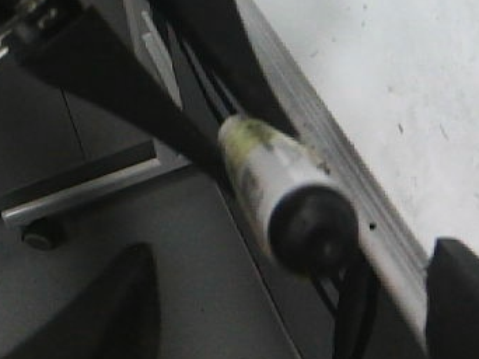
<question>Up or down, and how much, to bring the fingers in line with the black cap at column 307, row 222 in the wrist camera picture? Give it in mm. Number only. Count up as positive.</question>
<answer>11</answer>
